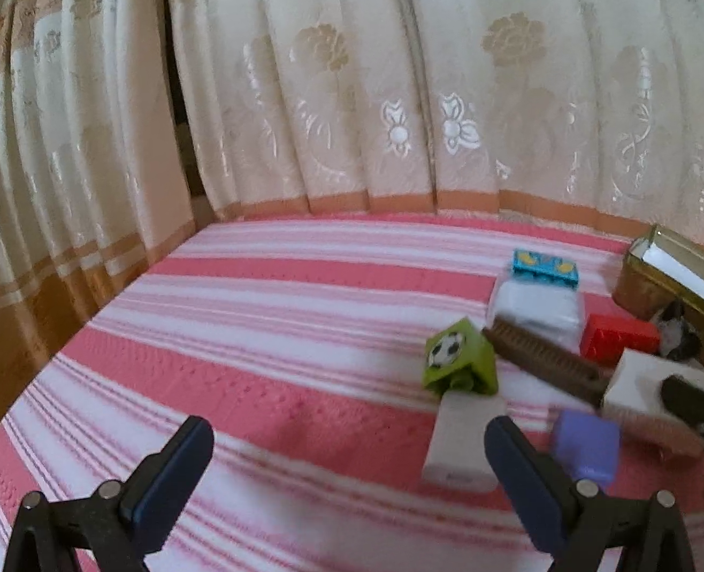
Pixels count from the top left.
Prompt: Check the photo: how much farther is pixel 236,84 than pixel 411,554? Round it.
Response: 30 centimetres

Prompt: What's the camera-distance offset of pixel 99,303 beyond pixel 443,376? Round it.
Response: 54 centimetres

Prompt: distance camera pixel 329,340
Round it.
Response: 24 centimetres

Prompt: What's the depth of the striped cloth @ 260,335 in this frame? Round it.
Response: 26 centimetres

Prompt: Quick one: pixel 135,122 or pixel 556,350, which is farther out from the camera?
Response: pixel 135,122

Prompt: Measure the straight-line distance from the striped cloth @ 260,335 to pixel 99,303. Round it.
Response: 76 centimetres

